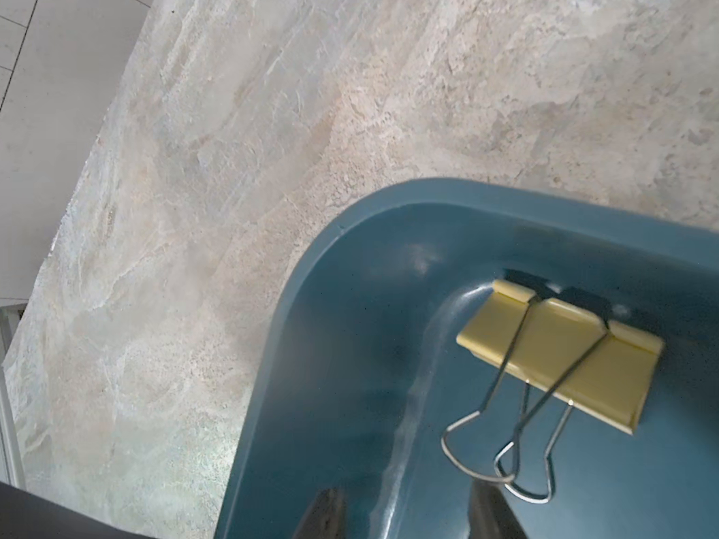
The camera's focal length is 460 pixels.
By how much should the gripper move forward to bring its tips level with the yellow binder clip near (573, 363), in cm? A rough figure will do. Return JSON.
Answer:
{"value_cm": 4}
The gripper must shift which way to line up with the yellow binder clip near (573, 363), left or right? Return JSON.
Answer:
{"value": "right"}
